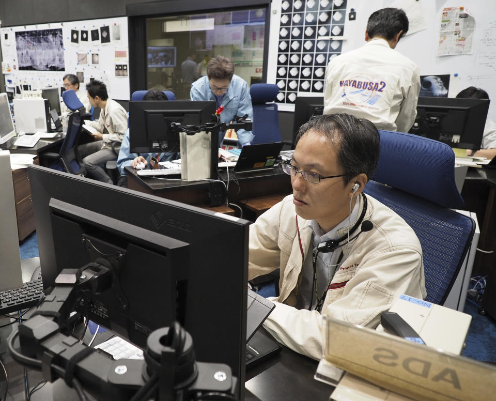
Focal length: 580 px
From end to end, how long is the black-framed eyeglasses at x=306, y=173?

0.14 meters

